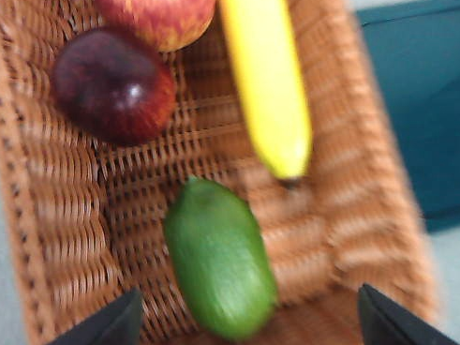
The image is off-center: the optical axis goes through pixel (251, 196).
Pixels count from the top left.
[request] Give me the position of the red apple, taking the gripper's closed fingertip point as the reference, in cm along the camera axes (x right, y down, z forward).
[reply] (-5.1, -13.1, 9.9)
[request] Suppose the fingertips of the gripper sit at the origin. Along the camera axes, x right, y down, z forward, where is the avocado, in cm?
[reply] (-1.6, 0.1, 8.6)
[request] In cm, what is the displacement from the camera's optical center to the banana? Use the axes x right, y down, z forward.
[reply] (0.9, -7.0, 24.4)
